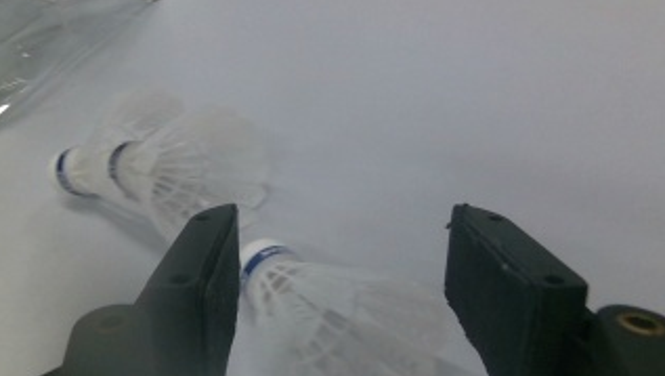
Input: What is the distance between the camera and the spot at <645, 97>? Reply in plain English.
Output: Its depth is about 8.7 inches.
Input: What is the distance between the camera and the spot at <34, 209>? Reply in plain English.
Output: Its depth is about 9.5 inches.
Input: What is the distance between the camera and the spot at <143, 345>? Reply in plain English.
Output: Its depth is about 2.4 inches.
